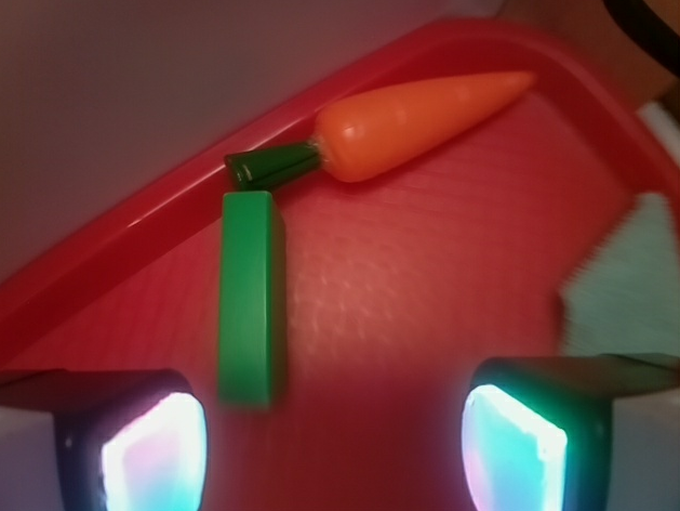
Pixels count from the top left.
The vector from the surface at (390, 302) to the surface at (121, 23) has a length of 0.116 meters.
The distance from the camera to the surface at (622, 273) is 0.123 meters.
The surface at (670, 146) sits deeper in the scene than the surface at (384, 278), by 0.024 meters.
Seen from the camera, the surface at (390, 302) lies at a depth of 0.130 meters.
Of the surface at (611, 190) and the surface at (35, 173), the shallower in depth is the surface at (35, 173).
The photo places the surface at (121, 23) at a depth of 0.083 meters.
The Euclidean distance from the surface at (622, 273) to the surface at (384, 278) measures 0.084 meters.
